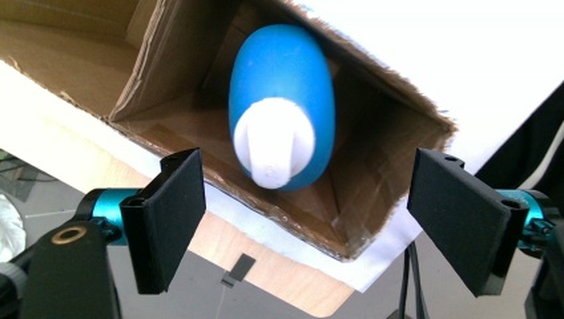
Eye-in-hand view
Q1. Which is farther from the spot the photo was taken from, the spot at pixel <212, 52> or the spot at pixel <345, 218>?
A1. The spot at pixel <212, 52>

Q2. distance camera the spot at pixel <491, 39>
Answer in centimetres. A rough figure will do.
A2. 27 cm

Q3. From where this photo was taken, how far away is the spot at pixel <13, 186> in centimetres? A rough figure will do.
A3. 110 cm

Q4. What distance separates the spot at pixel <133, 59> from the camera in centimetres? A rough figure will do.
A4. 26 cm

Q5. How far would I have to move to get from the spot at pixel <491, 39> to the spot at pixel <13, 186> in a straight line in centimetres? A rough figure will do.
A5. 150 cm

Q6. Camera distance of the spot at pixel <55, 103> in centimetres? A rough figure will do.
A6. 33 cm

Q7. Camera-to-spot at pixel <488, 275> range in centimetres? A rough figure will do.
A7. 7 cm

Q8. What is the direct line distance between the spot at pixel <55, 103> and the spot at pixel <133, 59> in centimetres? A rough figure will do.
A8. 15 cm

